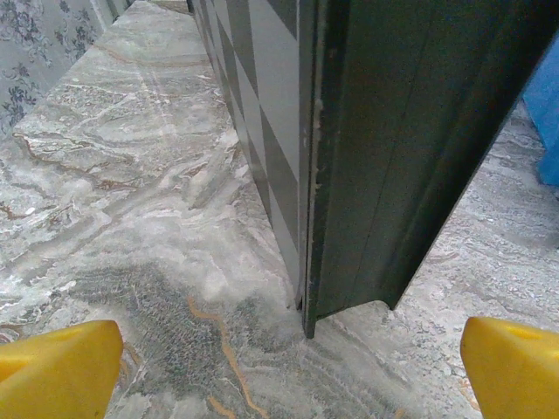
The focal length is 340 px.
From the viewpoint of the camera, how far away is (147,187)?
206mm

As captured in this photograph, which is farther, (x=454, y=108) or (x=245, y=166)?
(x=245, y=166)

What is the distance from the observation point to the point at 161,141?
231 mm

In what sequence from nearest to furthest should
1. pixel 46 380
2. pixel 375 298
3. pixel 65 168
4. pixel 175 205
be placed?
1. pixel 46 380
2. pixel 375 298
3. pixel 175 205
4. pixel 65 168

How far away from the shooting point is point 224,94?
24.8 cm

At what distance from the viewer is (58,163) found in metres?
0.22

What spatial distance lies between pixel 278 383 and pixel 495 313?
10.0cm

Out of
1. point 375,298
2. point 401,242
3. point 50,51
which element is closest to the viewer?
point 401,242

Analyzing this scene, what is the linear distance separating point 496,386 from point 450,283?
8.8 centimetres

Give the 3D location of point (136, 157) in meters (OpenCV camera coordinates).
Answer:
(-0.096, -0.034, 0.222)

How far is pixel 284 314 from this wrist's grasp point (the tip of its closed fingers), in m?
0.06

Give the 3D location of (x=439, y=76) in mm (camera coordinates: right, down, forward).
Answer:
(28, -24, 61)

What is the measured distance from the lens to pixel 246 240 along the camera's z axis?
0.18 m

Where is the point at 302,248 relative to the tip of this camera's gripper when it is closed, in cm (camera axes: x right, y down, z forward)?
(0.4, -2.4, 0.4)

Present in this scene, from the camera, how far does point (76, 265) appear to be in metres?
0.17

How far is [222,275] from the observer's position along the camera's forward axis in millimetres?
169

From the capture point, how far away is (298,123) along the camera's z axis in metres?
0.07

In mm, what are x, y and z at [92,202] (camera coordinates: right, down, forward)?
(-113, -4, 200)

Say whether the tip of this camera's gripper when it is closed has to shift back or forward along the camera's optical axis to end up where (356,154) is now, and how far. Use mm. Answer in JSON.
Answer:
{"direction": "back", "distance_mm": 23}

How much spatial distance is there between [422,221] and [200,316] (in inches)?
4.18

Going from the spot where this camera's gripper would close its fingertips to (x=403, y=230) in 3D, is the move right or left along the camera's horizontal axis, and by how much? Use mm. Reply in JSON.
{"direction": "right", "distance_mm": 36}

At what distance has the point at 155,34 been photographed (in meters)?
0.33

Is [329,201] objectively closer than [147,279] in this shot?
Yes

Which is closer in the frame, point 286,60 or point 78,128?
point 286,60

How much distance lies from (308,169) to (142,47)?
312 mm

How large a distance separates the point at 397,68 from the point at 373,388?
0.408 ft
